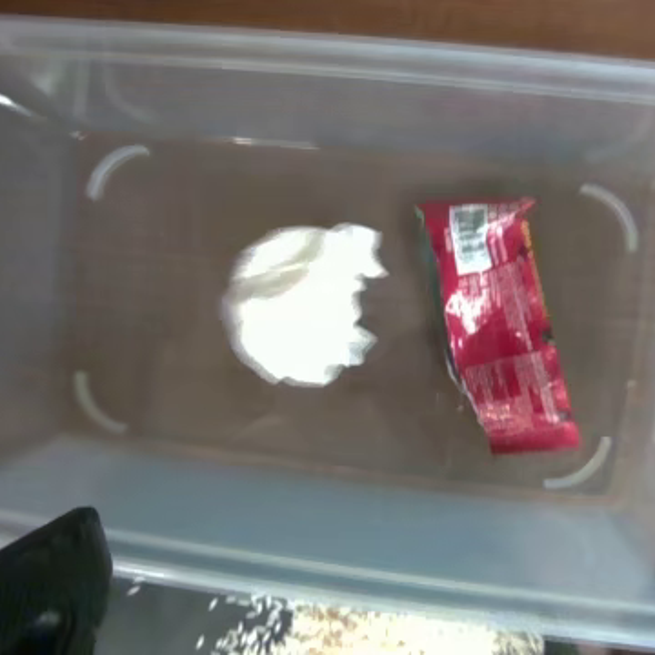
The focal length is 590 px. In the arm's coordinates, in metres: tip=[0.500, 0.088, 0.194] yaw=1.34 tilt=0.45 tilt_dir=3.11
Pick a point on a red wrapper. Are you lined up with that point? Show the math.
Red wrapper: at (503, 353)
Spot straight below the gripper: (434, 389)
Offset right in the picture ~ 0.032 m
Offset up in the picture ~ 0.019 m
Picture right, in the arm's axes = (cos(yaw), sin(yaw)) = (cos(1.34), sin(1.34)) = (0.229, 0.973)
Picture up, in the arm's axes = (-sin(yaw), cos(yaw)) = (-0.973, 0.229)
Move = offset right * picture right + offset up * picture up = 0.032 * (0.229, 0.973) + 0.019 * (-0.973, 0.229) = (-0.011, 0.035) m
Goal = tip + move = (0.500, 0.088) + (-0.011, 0.035) = (0.489, 0.123) m
Distance to move = sqrt((-0.011)**2 + 0.035**2) = 0.037 m
Lined up (within 0.02 m)? 0.037 >= 0.02, so no
